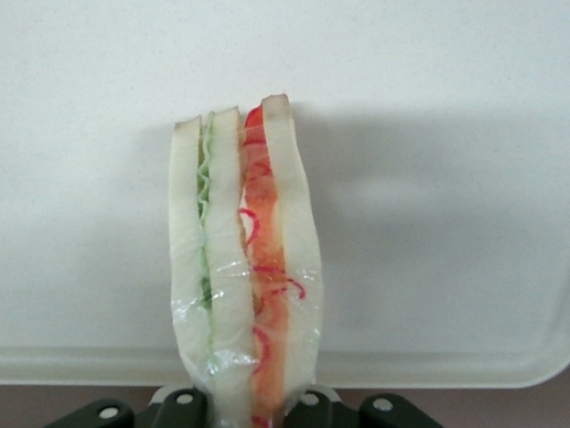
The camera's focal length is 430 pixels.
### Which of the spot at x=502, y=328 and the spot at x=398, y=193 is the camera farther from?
spot at x=502, y=328

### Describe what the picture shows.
A sandwich with white bread and green and orange-red fillings, wrapped in clear plastic, is at the black gripper in front of a white tray-like surface.

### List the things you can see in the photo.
A plastic-wrapped sandwich, a white tray-like surface, a brownish surface at the bottom and black gripper parts are in view.

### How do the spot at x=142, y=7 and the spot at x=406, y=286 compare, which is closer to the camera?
spot at x=142, y=7

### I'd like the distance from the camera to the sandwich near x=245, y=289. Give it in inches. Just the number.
4.9

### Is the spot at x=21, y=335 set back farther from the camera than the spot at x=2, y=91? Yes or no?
Yes

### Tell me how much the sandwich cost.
I can't tell what the sandwich cost from this photo.

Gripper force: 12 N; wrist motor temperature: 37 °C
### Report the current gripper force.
The gripper force is 12 N.

